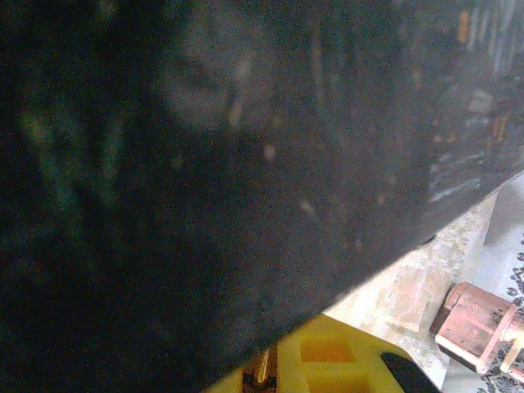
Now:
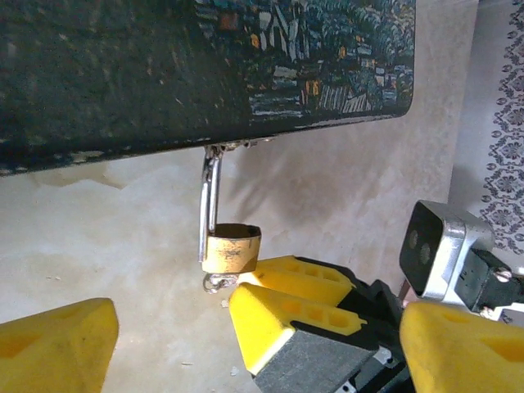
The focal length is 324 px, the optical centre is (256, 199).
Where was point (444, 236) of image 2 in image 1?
moved
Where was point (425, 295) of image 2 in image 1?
moved
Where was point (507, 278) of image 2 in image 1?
moved
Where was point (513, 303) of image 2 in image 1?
moved
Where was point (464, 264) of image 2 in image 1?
moved
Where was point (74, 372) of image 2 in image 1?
on the gripper
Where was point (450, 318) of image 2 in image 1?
on the gripper
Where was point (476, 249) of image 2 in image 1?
moved
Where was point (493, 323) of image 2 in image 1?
on the gripper
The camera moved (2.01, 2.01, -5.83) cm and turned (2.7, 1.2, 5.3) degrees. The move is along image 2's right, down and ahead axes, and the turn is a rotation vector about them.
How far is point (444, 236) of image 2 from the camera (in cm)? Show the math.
Same point in image 1: it moved, so can't triangulate
Estimated depth ≈ 14.7 cm
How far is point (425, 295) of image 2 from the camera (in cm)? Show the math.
Same point in image 1: it moved, so can't triangulate
Estimated depth ≈ 15.5 cm
